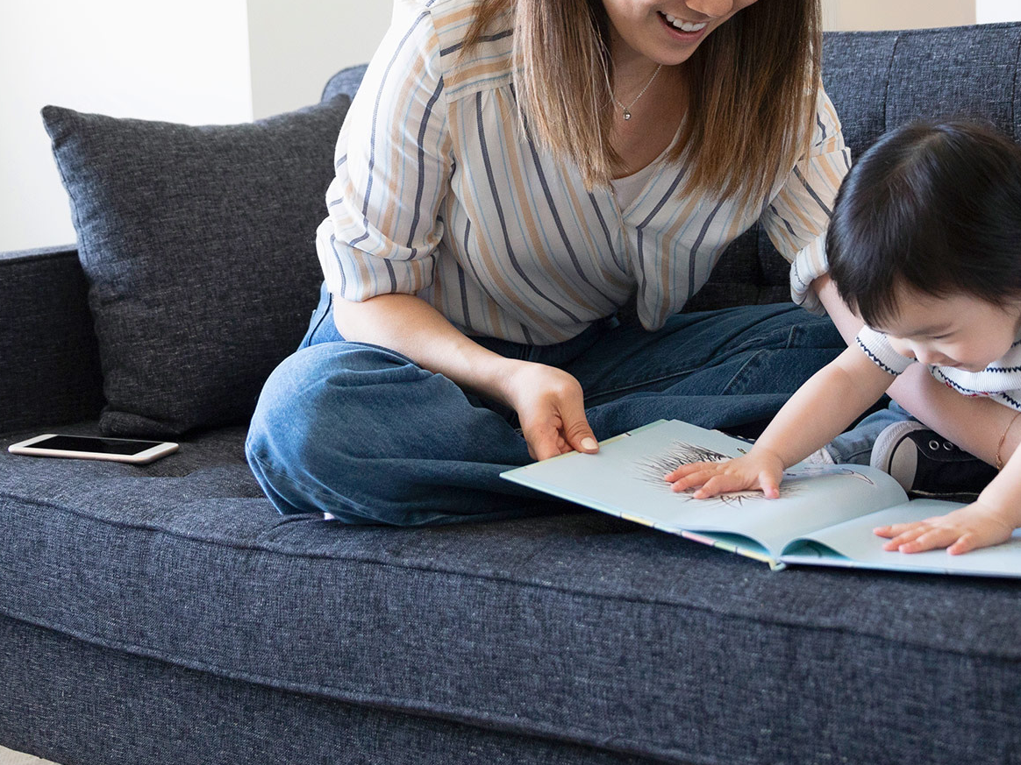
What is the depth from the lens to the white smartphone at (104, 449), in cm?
148.8
